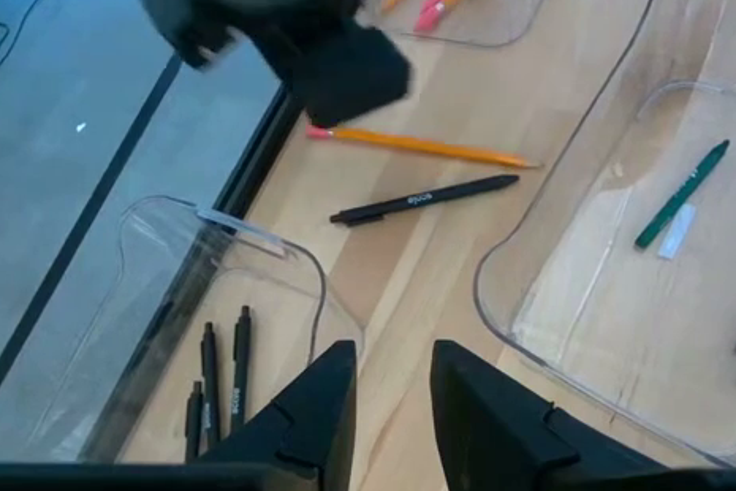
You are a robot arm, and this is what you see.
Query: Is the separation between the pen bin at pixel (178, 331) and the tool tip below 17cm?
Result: no
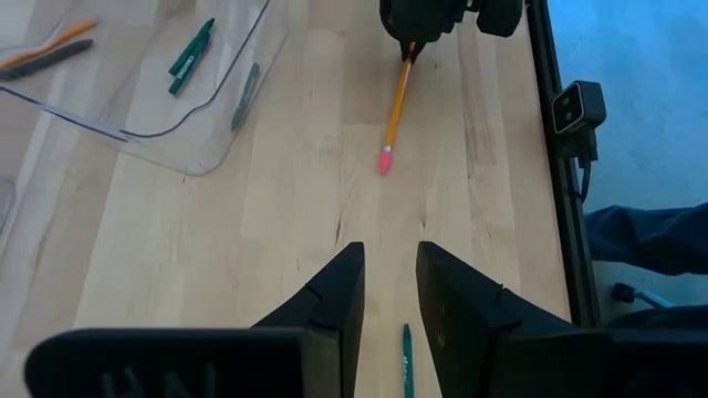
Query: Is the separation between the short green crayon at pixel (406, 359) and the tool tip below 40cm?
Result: yes
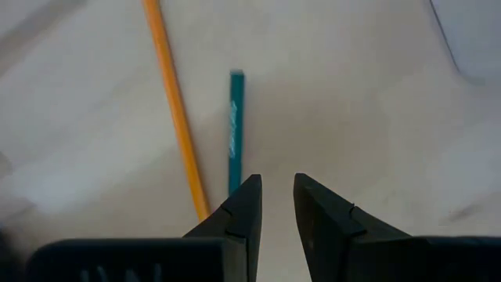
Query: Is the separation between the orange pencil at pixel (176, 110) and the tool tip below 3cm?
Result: no
